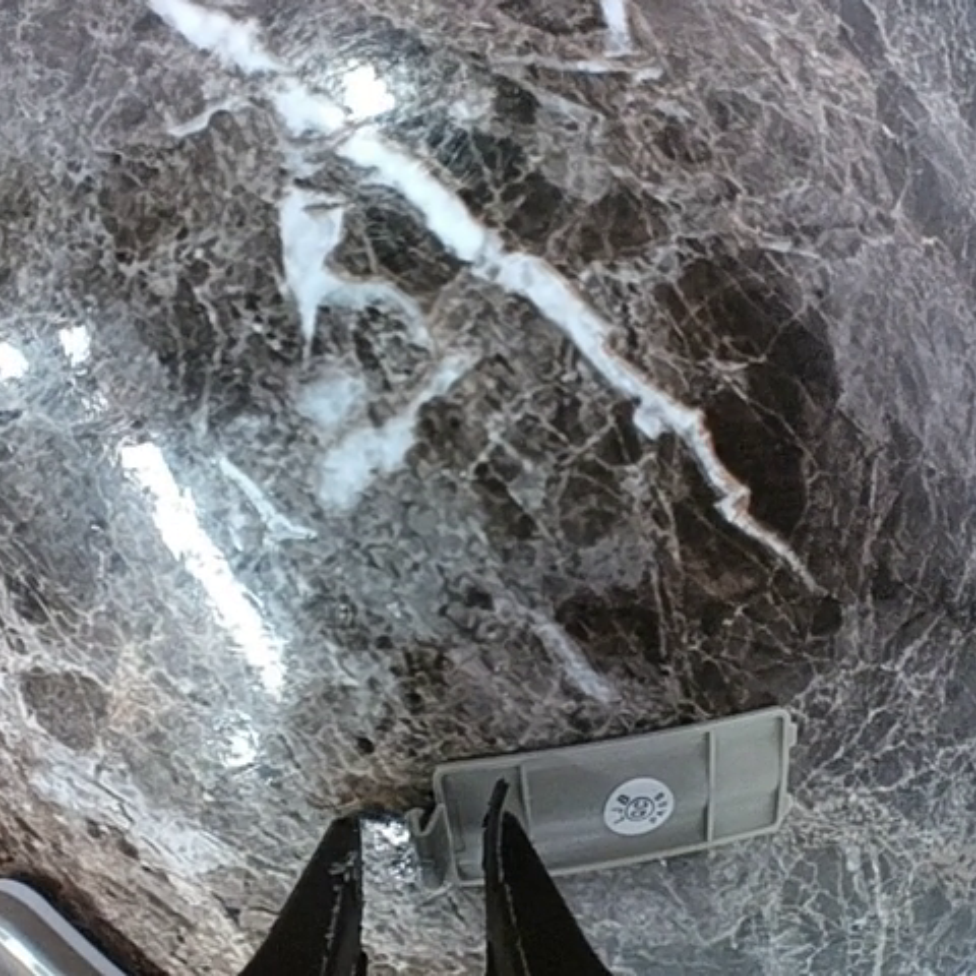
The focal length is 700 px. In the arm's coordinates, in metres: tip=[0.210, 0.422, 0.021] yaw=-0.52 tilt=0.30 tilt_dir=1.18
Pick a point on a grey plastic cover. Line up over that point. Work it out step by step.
Grey plastic cover: at (694, 787)
Spot straight below the gripper: (424, 814)
Error right in the picture ≈ 0.043 m
Error up in the picture ≈ 0.004 m
Picture right, in the arm's axes = (cos(yaw), sin(yaw)) = (cos(-0.52), sin(-0.52)) = (0.868, -0.497)
Picture up, in the arm's axes = (-sin(yaw), cos(yaw)) = (0.497, 0.868)
Move = error right × picture right + error up × picture up = 0.043 × (0.868, -0.497) + 0.004 × (0.497, 0.868) = (0.039, -0.018) m
Goal = tip + move = (0.210, 0.422) + (0.039, -0.018) = (0.249, 0.404) m
Distance to move = √(0.039² + (-0.018)²) = 0.043 m
Lined up already (within 0.02 m)? 0.043 ≥ 0.02, so no
